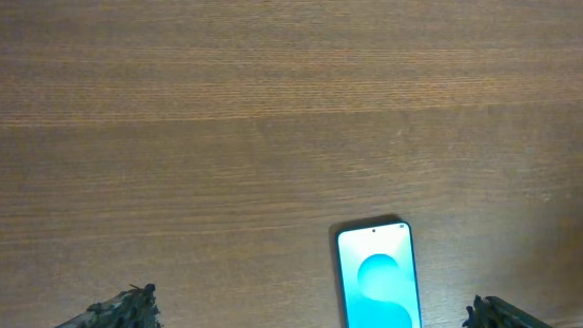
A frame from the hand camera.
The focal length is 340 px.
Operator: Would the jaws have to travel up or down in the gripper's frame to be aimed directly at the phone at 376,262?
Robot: down
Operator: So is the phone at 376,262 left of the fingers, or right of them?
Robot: right
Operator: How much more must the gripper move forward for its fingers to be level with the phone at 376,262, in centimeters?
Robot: 19.5
